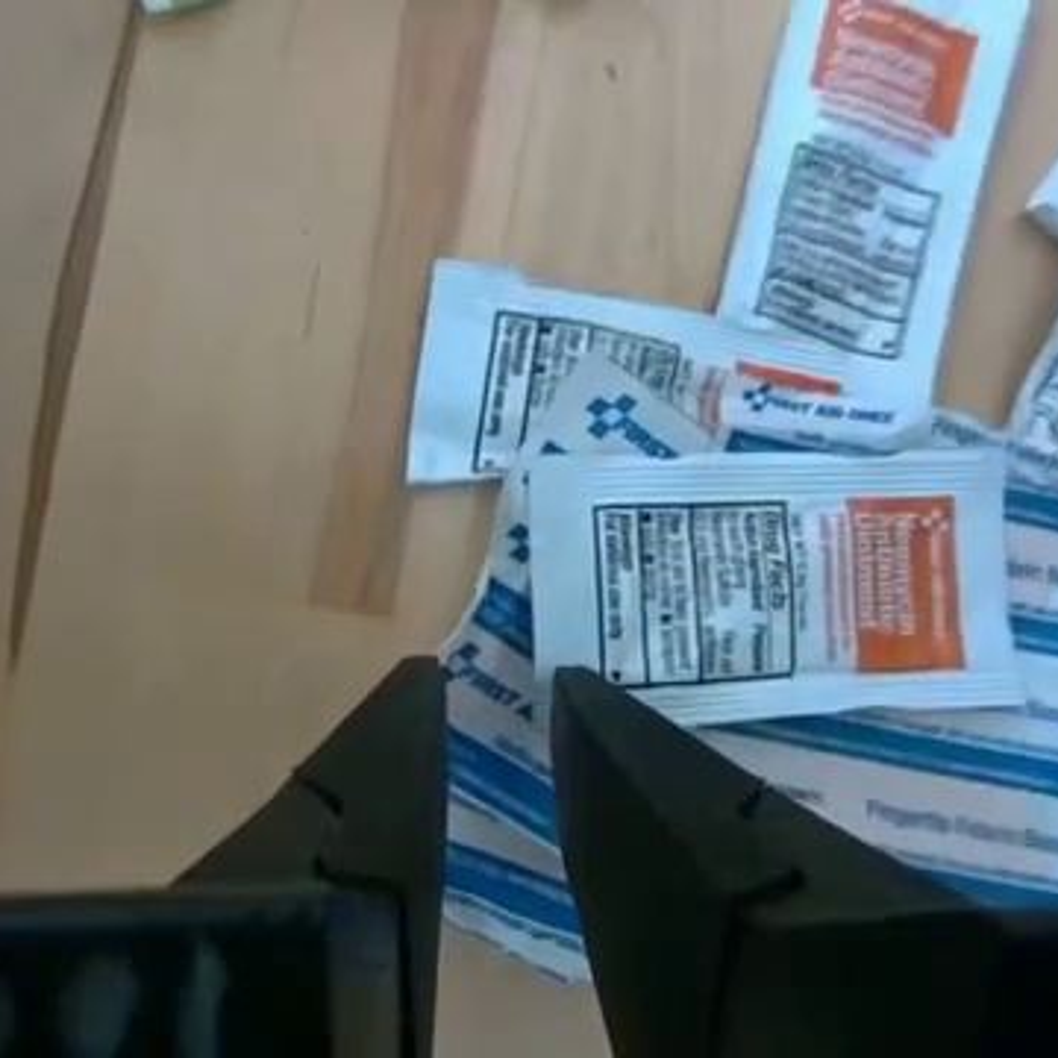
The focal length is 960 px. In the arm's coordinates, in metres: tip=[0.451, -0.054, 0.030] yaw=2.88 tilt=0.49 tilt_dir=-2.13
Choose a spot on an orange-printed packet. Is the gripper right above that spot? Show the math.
Orange-printed packet: at (771, 583)
Going straight down, the gripper lands at: (496, 700)
Gap right in the image ≈ 0.033 m
Gap up in the image ≈ 0.014 m
Image right, in the arm's axes = (cos(yaw), sin(yaw)) = (cos(2.88), sin(2.88)) = (-0.966, 0.259)
Image up, in the arm's axes = (-sin(yaw), cos(yaw)) = (-0.259, -0.966)
Move = gap right × image right + gap up × image up = 0.033 × (-0.966, 0.259) + 0.014 × (-0.259, -0.966) = (-0.036, -0.005) m
Goal = tip + move = (0.451, -0.054) + (-0.036, -0.005) = (0.415, -0.059) m
Length of the move = √((-0.036)² + (-0.005)²) = 0.036 m
Lined up (within 0.02 m)? 0.036 ≥ 0.02, so no
